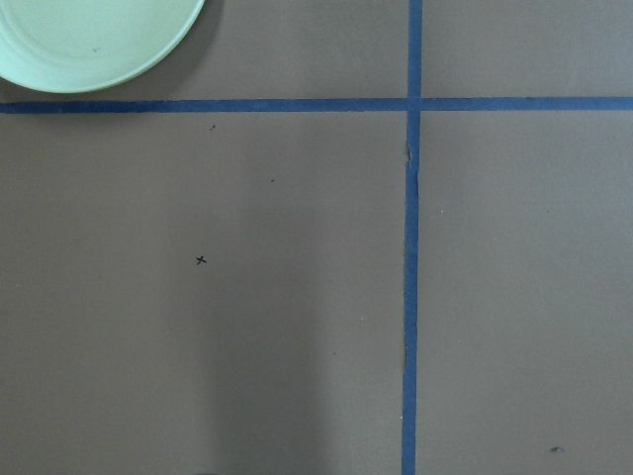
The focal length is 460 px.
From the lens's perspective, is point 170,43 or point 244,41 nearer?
point 170,43

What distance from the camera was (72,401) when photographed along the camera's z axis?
0.371 metres

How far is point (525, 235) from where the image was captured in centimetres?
34.9

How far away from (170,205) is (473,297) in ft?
0.818

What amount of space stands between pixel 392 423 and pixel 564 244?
0.189 meters

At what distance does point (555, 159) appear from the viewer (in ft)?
1.143

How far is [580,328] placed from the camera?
0.344 m

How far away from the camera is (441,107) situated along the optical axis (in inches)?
14.00

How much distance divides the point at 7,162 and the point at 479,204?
0.386 metres

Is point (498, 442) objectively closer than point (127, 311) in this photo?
Yes

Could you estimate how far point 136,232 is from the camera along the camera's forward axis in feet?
1.216

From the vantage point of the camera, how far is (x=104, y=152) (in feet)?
1.228

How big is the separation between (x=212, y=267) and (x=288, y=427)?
0.139 m

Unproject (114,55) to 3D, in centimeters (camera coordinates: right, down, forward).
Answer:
(-16.3, -14.4, 36.6)

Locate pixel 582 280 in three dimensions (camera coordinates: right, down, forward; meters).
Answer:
(0.200, 0.034, 0.345)

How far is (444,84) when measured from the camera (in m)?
0.356

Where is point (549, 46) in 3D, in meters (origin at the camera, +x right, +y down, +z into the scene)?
(0.178, -0.146, 0.351)

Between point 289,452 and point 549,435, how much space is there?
19.8 centimetres

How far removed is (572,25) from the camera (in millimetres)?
350
